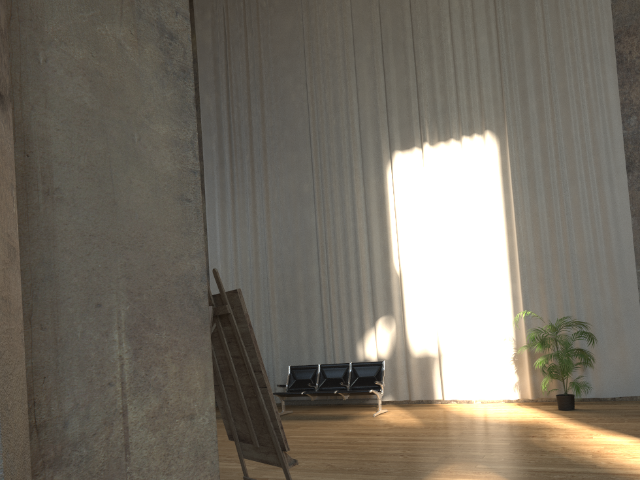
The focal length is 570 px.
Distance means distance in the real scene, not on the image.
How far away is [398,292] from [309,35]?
17.1 ft

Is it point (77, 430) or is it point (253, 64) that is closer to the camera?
point (77, 430)

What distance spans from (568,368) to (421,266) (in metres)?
3.01

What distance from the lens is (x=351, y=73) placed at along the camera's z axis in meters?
11.0

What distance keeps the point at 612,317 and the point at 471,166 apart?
10.7 feet

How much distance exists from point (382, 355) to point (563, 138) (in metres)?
4.54

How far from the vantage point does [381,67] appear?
1075 centimetres

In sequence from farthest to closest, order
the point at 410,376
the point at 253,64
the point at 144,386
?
the point at 253,64 > the point at 410,376 > the point at 144,386

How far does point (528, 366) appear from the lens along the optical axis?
346 inches

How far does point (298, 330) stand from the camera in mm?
10811

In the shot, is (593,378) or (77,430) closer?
(77,430)

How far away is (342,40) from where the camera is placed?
11.2m

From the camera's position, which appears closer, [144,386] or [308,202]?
[144,386]

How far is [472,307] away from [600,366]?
2116 mm

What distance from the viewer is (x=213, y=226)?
12.0m

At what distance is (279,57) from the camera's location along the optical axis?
1177 cm

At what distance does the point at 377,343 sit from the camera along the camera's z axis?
1002cm

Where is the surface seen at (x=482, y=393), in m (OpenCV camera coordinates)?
(2.68, 2.50, 9.15)

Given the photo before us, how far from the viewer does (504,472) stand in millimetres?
4617

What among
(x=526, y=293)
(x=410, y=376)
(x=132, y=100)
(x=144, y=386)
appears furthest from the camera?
(x=410, y=376)

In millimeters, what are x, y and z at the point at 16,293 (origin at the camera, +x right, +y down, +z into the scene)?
(-696, 123, 1314)

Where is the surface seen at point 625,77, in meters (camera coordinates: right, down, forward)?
(4.58, -2.40, 8.98)

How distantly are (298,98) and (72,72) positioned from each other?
30.5 ft
